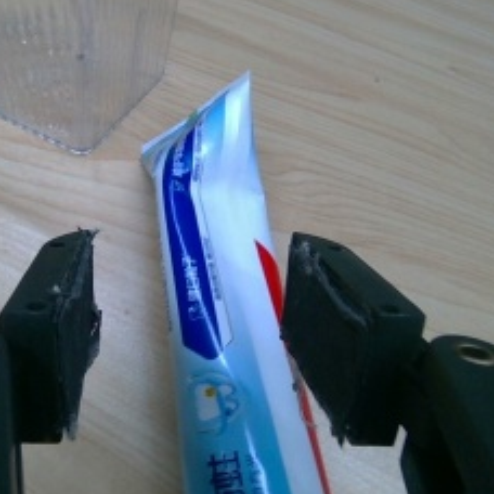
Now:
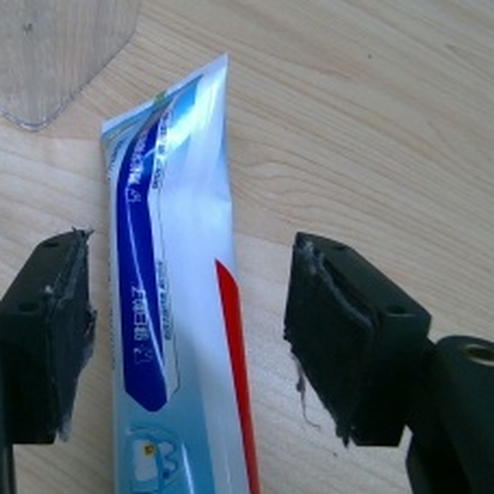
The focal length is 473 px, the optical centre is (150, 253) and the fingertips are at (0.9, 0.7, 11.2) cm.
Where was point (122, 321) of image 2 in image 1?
[176, 287]
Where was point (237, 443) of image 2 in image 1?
[292, 389]
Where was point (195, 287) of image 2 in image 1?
[239, 261]
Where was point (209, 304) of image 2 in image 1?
[252, 274]
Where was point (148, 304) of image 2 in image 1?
[198, 272]
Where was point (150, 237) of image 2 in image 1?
[195, 219]
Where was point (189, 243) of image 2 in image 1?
[230, 225]
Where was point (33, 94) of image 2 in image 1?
[80, 125]
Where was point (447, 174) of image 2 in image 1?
[465, 173]
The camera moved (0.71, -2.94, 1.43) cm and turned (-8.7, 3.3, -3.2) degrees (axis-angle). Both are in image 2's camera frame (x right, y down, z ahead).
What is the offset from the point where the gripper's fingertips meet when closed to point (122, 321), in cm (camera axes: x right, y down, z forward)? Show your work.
Same point in image 1: (176, 287)
Lens distortion: small
With the camera's turn undone = (176, 287) rotated by (8.7, -3.3, 3.2) degrees = (149, 216)
Parallax in y = 216 - 321 = -105 px
Pixels from centre = 216 - 253 = -37 px
Depth = (focal length * move down - pixels from centre * move ahead) / parallax = (473 * (-2.94) - (-37) * 1.43) / (-105) = (-1390.62 - (-52.91)) / (-105) = -1337.71 / (-105) = 12.7 cm
Right of the camera = (x - centre x) * depth / focal length = (122 - 150) * 12.7 / 473 = -0.8 cm
Down from the camera = (y - centre y) * depth / focal length = (321 - 253) * 12.7 / 473 = 1.8 cm
Offset = (right, down, depth) - fingertips = (-0.8, 1.8, 12.7) - (0.9, 0.7, 11.2) = (-1.7, 1.1, 1.5) cm
Between the fingers? maybe
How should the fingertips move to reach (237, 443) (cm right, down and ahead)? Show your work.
Same point in image 1: (292, 389)
Lens distortion: small
With the camera's turn undone = (292, 389) rotated by (8.7, -3.3, 3.2) degrees = (253, 319)
Parallax in y = 319 - 443 = -124 px
Pixels from centre = 319 - 253 = 66 px
Depth = (focal length * move down - pixels from centre * move ahead) / parallax = (473 * (-2.94) - 66 * 1.43) / (-124) = (-1390.62 - 94.38) / (-124) = -1485 / (-124) = 12.0 cm
Right of the camera = (x - centre x) * depth / focal length = (237 - 150) * 12.0 / 473 = 2.2 cm
Down from the camera = (y - centre y) * depth / focal length = (443 - 253) * 12.0 / 473 = 4.8 cm
Offset = (right, down, depth) - fingertips = (2.2, 4.8, 12.0) - (0.9, 0.7, 11.2) = (1.3, 4.1, 0.8) cm
Between the fingers? no
